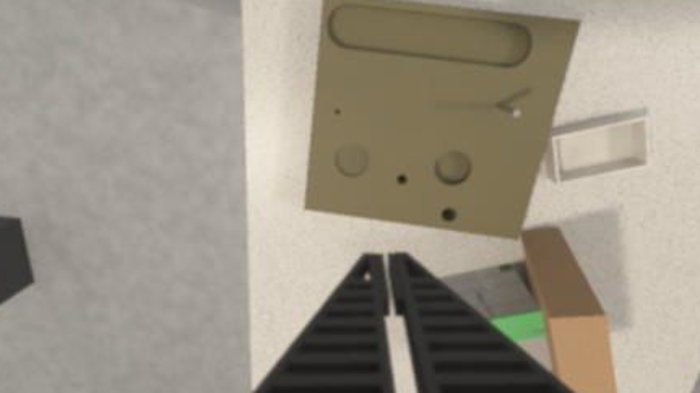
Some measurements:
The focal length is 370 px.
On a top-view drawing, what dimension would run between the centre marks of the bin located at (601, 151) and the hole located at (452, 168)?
13.2 centimeters

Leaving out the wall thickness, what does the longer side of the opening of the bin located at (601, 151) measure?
7.5 centimeters

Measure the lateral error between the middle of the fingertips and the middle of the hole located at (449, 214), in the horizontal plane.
11.4 centimeters

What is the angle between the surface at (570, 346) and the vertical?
79 deg

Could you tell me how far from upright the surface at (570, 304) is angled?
0 deg

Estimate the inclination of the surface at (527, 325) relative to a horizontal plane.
0 deg

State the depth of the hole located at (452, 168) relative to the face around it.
1.1 centimeters

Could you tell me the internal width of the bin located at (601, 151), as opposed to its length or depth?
4.2 centimeters

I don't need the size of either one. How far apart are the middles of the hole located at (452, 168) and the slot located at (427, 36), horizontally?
12.0 centimeters

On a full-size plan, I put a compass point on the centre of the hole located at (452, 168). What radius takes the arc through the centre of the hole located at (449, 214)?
4.7 centimeters

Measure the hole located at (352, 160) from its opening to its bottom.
0.4 centimeters

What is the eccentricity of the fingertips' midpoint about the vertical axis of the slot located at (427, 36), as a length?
8.1 centimeters

